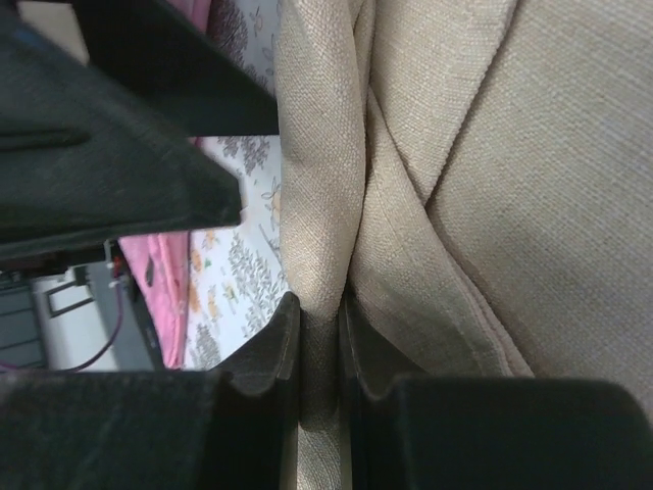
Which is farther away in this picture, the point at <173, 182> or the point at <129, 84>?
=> The point at <129, 84>.
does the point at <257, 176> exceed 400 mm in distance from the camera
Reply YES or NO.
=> NO.
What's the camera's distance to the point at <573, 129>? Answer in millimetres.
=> 84 mm.
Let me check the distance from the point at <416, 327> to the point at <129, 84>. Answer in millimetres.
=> 142 mm.
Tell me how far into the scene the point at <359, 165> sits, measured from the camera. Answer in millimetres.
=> 116 mm.
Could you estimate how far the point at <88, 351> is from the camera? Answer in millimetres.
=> 2460 mm.
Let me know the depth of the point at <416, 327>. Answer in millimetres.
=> 118 mm.
